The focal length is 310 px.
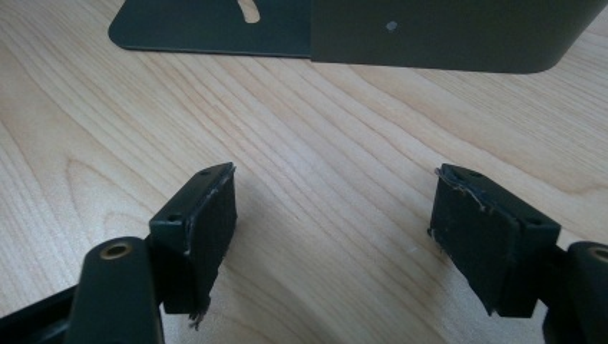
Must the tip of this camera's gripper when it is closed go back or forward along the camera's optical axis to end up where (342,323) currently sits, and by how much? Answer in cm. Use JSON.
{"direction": "back", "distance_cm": 2.1}

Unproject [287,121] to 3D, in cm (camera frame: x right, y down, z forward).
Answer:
(-0.6, -2.1, 12.7)

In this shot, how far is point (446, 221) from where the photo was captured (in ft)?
0.272

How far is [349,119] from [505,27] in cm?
7.2

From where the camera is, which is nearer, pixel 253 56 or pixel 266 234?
pixel 266 234

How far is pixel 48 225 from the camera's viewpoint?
0.347 ft

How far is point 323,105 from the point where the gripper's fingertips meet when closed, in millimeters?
39

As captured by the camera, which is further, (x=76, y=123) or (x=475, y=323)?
(x=76, y=123)

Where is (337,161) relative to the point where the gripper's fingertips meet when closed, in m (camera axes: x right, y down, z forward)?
(0.004, -0.010, 0.005)

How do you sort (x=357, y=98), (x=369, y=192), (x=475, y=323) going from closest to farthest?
(x=475, y=323) → (x=369, y=192) → (x=357, y=98)

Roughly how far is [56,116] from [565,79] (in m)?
0.220

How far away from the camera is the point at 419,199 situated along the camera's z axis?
11.0cm

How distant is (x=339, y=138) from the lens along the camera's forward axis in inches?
4.83

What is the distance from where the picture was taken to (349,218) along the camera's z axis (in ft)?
0.350

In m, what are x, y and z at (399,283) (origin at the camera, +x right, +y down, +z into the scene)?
(0.030, 0.035, 0.096)

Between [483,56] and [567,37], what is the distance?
0.100 feet

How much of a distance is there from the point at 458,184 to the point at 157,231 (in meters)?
0.070

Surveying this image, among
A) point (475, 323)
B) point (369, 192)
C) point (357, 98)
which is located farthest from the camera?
point (357, 98)

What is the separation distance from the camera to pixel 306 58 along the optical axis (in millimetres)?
144

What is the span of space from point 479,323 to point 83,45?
0.200 meters

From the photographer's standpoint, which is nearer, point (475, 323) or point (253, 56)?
point (475, 323)

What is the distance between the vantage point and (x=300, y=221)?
0.106m

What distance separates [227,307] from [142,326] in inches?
2.06

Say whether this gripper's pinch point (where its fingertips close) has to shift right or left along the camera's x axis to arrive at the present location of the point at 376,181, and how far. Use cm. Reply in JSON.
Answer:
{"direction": "right", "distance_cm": 1.8}

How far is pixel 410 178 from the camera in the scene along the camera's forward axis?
11.4 centimetres

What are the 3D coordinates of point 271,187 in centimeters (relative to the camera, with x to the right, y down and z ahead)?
(-1.1, 0.6, 11.2)

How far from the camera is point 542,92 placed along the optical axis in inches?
5.28
